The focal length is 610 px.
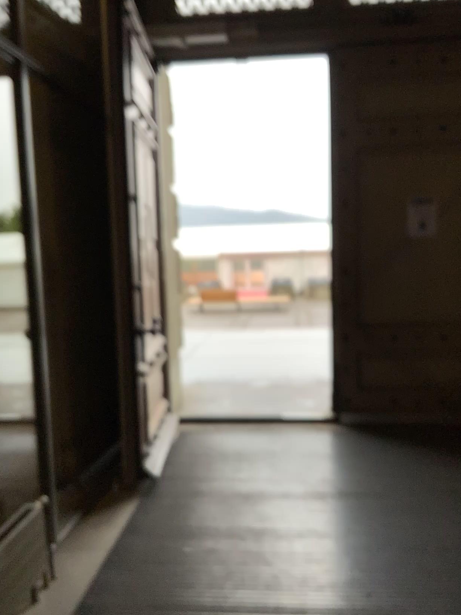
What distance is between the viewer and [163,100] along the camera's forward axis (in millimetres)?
4774

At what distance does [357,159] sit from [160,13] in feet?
5.84

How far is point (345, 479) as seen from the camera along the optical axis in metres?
3.70

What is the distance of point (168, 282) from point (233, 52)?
5.92 ft

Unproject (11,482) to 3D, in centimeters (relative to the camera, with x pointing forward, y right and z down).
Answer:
(364, -131, 105)

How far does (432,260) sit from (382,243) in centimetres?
41

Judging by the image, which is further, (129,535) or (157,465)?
(157,465)

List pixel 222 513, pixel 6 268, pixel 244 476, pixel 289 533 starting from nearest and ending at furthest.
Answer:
pixel 289 533 < pixel 222 513 < pixel 6 268 < pixel 244 476

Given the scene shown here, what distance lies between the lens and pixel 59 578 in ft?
8.76

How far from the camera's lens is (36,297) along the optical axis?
2913 mm

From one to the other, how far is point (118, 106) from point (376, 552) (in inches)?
105

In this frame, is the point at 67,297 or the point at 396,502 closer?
the point at 396,502

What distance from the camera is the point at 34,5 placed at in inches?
149

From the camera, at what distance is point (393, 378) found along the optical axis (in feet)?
15.7

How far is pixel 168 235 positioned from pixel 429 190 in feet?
6.71

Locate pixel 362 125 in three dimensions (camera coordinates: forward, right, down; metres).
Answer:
(4.74, 1.02, -1.41)

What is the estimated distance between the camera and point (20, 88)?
2.79m

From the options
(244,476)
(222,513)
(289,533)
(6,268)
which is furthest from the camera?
(244,476)

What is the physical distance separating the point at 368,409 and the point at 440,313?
94cm

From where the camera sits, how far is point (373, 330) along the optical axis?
4.80 meters

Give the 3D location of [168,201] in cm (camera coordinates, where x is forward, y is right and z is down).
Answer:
(482, -48, -83)

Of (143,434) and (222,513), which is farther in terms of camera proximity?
(143,434)

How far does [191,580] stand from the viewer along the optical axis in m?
2.64
